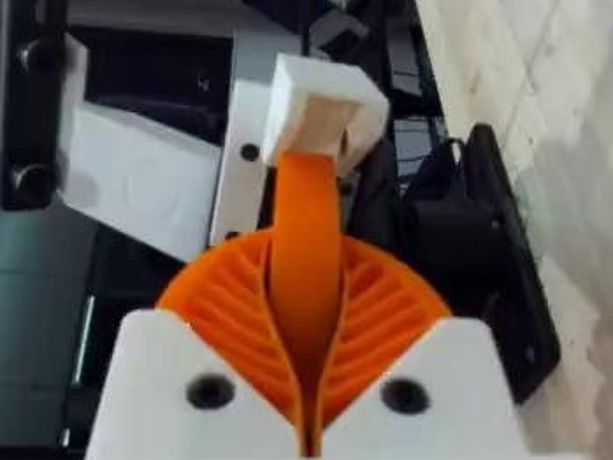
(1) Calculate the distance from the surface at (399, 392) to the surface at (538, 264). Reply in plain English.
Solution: Just about 0.283 m.
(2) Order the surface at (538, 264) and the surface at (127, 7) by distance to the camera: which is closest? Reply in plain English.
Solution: The surface at (538, 264) is nearer.
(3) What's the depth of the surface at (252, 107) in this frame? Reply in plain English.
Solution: It's about 0.281 m away.
